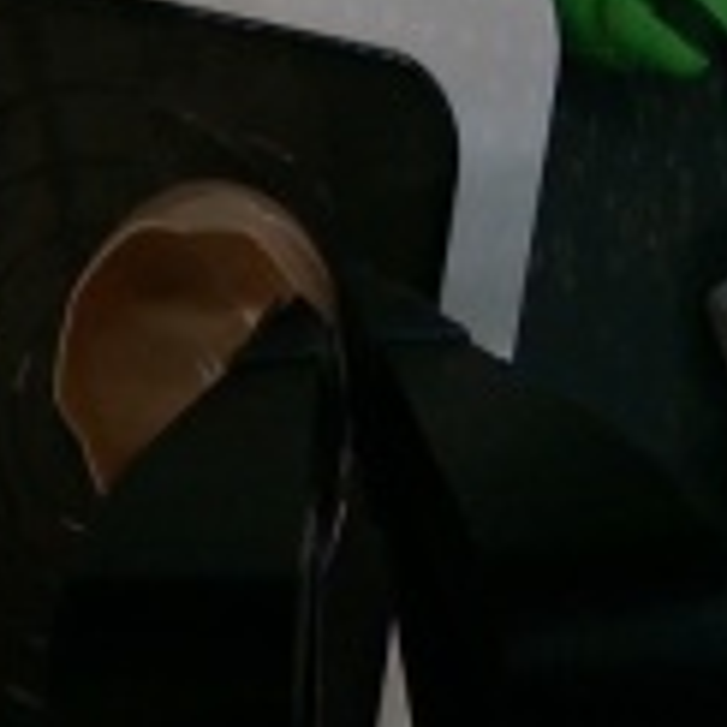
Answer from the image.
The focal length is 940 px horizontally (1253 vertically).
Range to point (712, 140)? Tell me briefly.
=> 19.5 cm from the camera.
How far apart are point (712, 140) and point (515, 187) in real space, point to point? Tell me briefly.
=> ~5.3 cm
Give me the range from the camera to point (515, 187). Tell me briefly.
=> Around 16.9 cm.
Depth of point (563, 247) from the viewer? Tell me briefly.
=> Approximately 19.8 cm.
